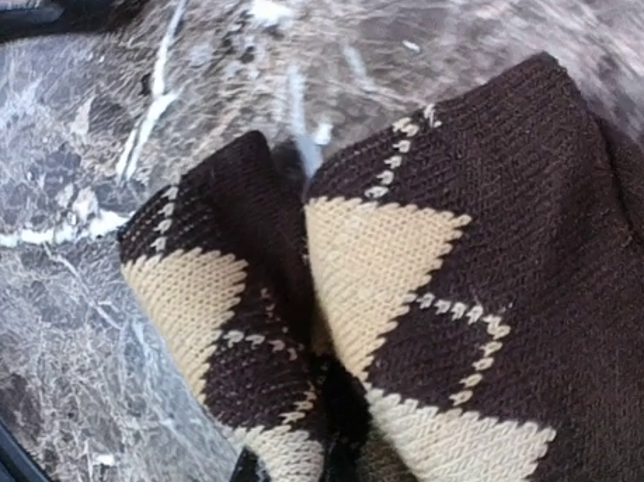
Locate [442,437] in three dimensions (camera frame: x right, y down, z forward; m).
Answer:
(0.018, 0.028, 0.063)

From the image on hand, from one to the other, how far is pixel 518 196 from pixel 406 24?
60 millimetres

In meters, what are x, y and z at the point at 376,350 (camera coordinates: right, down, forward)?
(0.008, 0.016, 0.069)

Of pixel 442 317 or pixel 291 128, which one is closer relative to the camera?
pixel 442 317

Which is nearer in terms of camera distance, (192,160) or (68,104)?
(192,160)

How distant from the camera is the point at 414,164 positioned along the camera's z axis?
0.249 feet

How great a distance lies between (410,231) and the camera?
0.072m

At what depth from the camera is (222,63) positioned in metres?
0.130

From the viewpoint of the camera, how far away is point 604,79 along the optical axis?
3.40 inches

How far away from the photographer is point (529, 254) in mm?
67

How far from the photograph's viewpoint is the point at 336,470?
62 mm

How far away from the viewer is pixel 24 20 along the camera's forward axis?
5.25 inches

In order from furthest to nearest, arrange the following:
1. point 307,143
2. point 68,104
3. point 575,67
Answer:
point 68,104, point 307,143, point 575,67

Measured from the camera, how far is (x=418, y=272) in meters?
0.070

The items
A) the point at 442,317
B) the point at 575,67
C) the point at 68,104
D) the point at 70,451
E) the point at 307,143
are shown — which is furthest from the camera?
the point at 68,104

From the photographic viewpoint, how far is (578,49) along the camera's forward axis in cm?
8.9

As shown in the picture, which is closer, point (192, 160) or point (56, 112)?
point (192, 160)

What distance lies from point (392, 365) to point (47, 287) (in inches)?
5.30

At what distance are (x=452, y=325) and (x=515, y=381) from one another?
0.012m

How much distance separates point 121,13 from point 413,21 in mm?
115

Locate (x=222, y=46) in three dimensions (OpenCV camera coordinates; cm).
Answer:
(-2.8, -5.7, 13.1)

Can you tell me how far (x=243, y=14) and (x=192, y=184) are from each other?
6.7 cm
